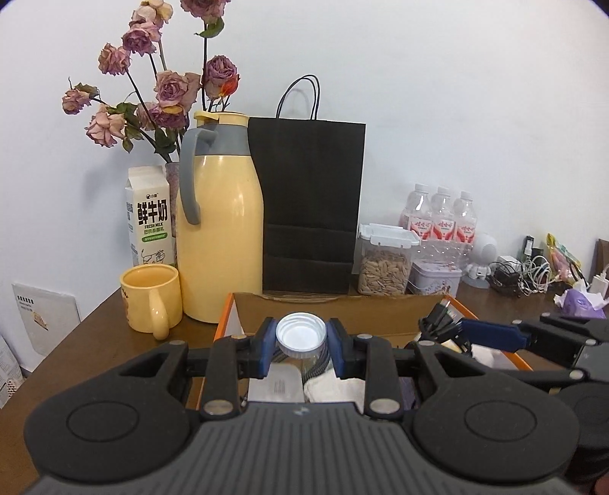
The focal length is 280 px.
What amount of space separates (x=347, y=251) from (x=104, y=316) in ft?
1.50

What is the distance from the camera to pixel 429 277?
1.763ft

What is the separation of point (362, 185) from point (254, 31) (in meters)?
0.45

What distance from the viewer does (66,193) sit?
0.59 meters

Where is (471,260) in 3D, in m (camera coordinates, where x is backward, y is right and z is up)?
(-0.641, 0.433, -0.016)

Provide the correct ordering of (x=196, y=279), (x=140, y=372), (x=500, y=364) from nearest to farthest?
(x=140, y=372), (x=500, y=364), (x=196, y=279)

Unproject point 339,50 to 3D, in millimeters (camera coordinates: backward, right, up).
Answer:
(-516, 83, 460)

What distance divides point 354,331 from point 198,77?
0.47m

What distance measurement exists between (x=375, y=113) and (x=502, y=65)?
17.55 inches

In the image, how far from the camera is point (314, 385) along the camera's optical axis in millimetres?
251

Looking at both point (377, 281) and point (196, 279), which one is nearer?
point (196, 279)

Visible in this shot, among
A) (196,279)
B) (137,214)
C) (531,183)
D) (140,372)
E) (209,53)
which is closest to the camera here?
(140,372)

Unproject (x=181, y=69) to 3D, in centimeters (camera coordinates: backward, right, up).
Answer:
(-51.7, -28.3, 43.3)

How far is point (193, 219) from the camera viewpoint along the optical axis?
0.35 meters

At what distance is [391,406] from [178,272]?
41.6 cm

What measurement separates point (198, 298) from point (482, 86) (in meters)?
0.81

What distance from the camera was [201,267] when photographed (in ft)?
1.28

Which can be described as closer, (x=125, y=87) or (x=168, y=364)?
(x=168, y=364)

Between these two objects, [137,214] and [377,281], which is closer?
[137,214]

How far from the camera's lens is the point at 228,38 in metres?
0.50

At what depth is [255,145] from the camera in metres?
0.50

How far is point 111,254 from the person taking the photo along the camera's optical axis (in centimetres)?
65.0

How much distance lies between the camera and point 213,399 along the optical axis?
6.2 centimetres
